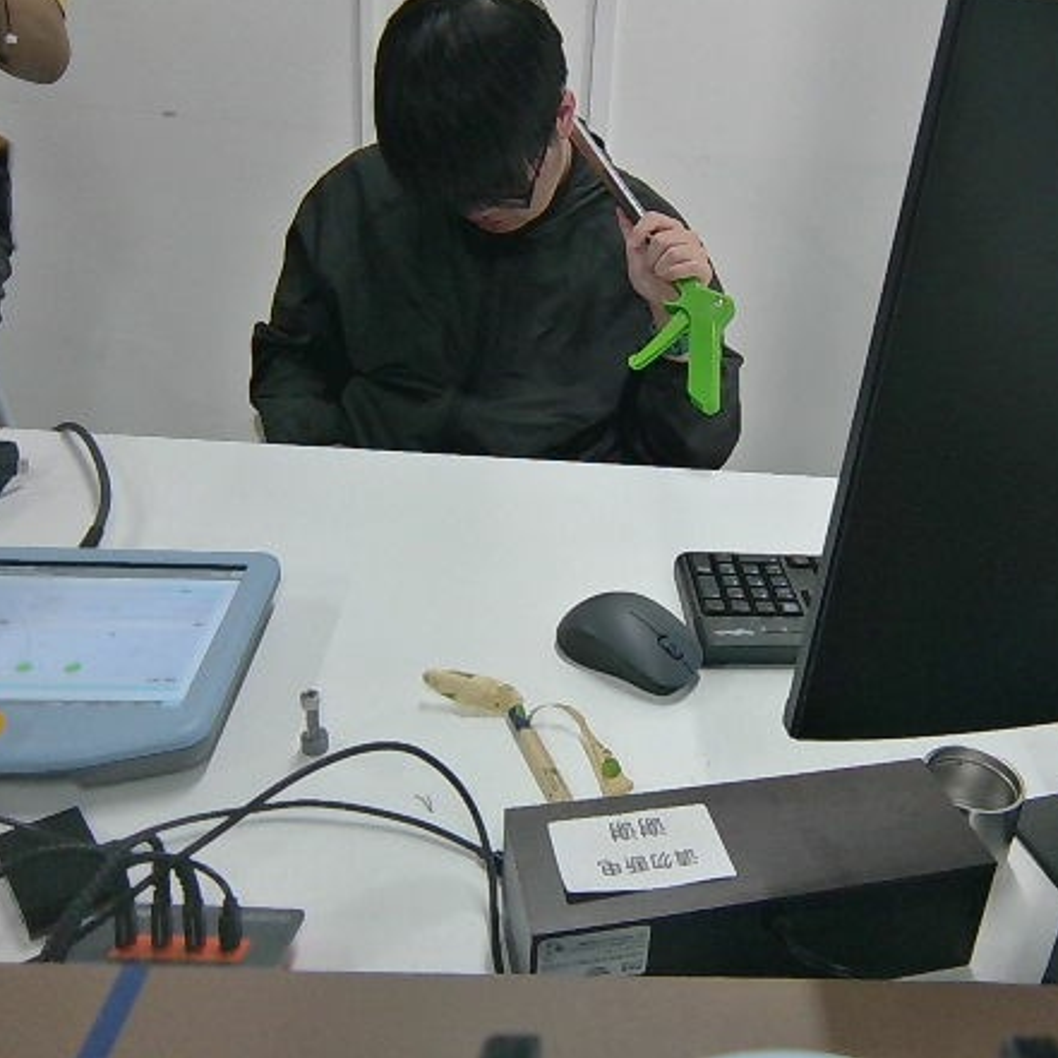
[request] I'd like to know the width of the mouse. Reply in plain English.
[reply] 60 millimetres or so.
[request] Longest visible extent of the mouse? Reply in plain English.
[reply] Estimated 101 millimetres.
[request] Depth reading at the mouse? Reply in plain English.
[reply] It's 756 millimetres away.
